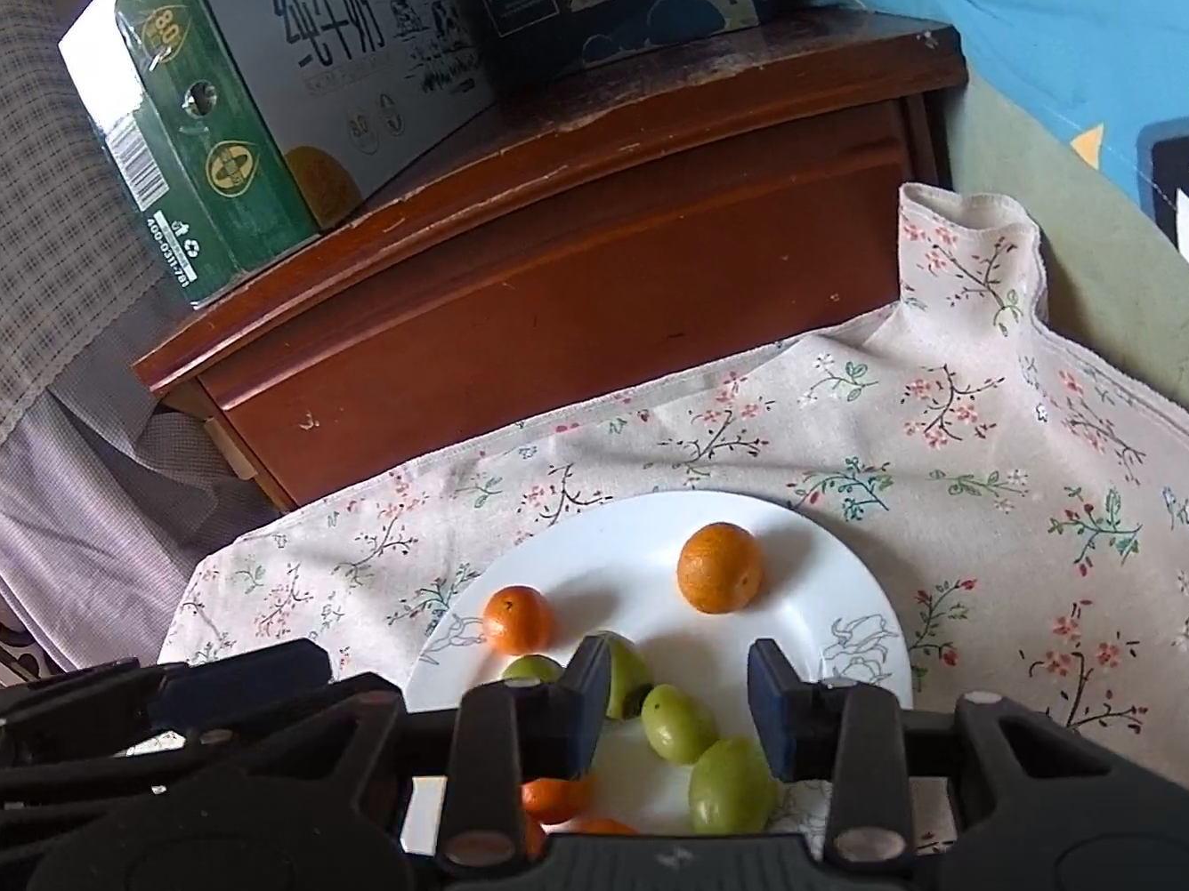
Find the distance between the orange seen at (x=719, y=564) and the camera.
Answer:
about 246 millimeters
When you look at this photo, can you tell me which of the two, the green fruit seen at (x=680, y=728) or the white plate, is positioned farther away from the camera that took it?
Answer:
the white plate
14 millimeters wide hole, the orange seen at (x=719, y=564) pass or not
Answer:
no
